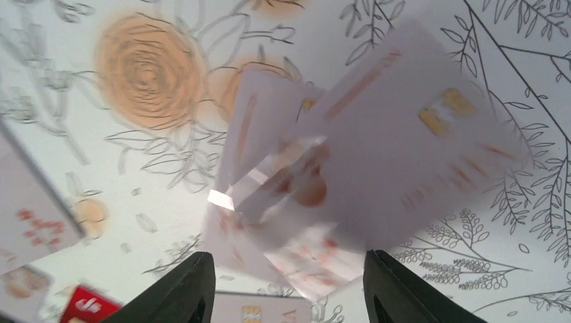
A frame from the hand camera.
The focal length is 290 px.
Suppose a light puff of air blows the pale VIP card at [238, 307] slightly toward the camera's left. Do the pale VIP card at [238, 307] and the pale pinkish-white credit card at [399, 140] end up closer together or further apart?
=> further apart
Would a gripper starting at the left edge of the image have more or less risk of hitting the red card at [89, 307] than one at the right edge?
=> more
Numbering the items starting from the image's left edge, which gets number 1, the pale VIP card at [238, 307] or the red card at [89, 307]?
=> the red card
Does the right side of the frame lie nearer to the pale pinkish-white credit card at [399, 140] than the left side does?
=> yes
